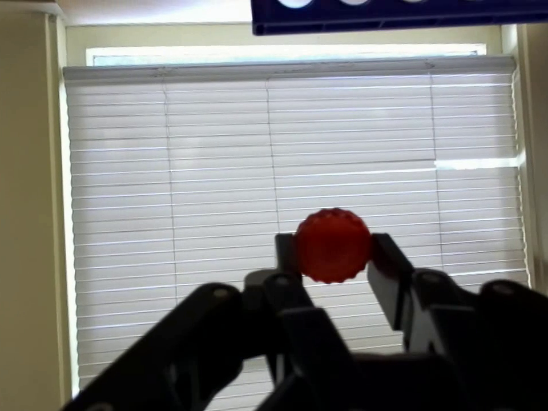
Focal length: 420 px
Question: How much is the distance from point (140, 145) to the red token at pixel (333, 246), in centimeters?
Answer: 67.5 cm.

Question: camera to point (25, 256) distance pls
Give it in centimeters.
Answer: 71.6 cm.

Question: Point (140, 145) or the red token at pixel (333, 246): which one is nearer the camera?
Answer: The red token at pixel (333, 246).

